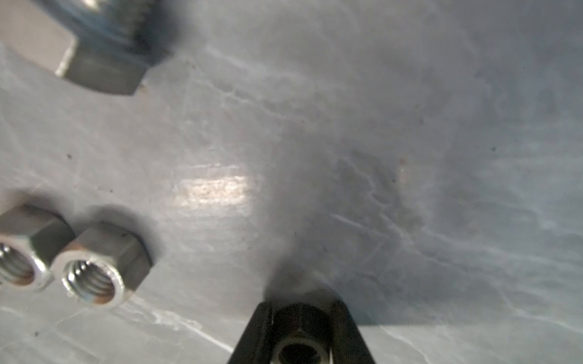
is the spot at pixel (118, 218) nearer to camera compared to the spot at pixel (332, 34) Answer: No
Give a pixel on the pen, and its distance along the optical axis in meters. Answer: No pen in view, so I can't say.
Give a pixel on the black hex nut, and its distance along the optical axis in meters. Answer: (301, 344), 0.096 m
